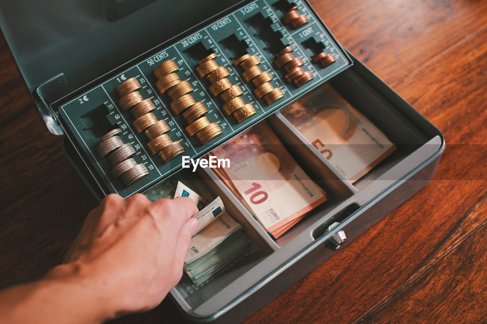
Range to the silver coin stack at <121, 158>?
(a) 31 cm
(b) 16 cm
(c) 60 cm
c

